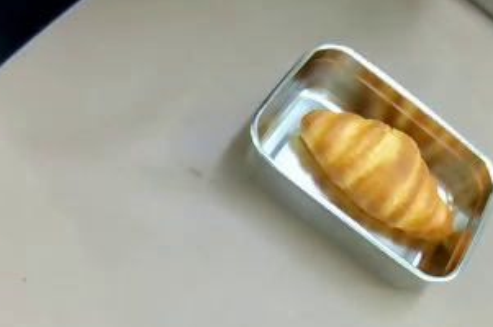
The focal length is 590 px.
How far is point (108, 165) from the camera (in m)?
0.420
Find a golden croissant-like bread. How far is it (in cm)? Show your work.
Position in the image: (369, 161)
Opposite edges: (339, 114), (424, 239)
Apparent size = sqrt((424 - 339)**2 + (239 - 114)**2) = 151 px
Physical size ~ 11.8 cm
Distance = focal length * physical size / apparent size = 590 * 11.8 / 151 = 46.1 cm
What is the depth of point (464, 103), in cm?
54.4
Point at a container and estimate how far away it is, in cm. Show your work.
Position in the image: (333, 79)
Opposite edges: (274, 90), (471, 248)
Apparent size = sqrt((471 - 274)**2 + (248 - 90)**2) = 253 px
Physical size ~ 19.1 cm
Distance = focal length * physical size / apparent size = 590 * 19.1 / 253 = 44.5 cm
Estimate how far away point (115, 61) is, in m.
0.452
